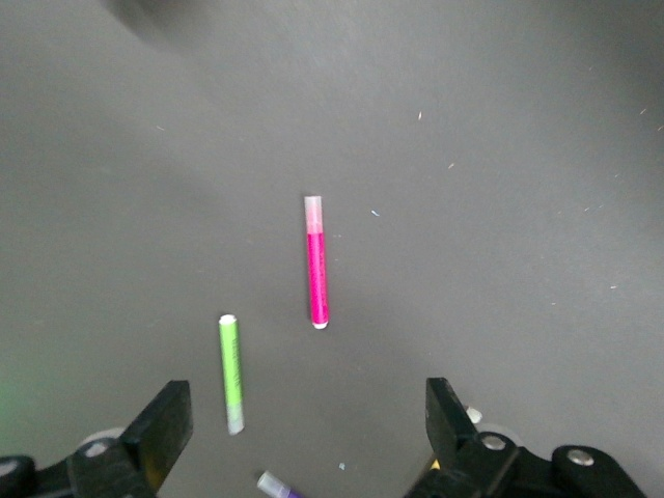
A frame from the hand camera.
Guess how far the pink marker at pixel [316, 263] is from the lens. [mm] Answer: 393 mm
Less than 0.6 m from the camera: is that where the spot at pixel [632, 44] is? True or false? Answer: true
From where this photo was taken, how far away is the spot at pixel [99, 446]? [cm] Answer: 10.5 cm
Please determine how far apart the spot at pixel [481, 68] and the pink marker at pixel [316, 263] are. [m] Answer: 0.232 m
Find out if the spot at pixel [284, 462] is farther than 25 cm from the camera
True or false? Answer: true
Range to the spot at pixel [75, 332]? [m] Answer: 0.430 m
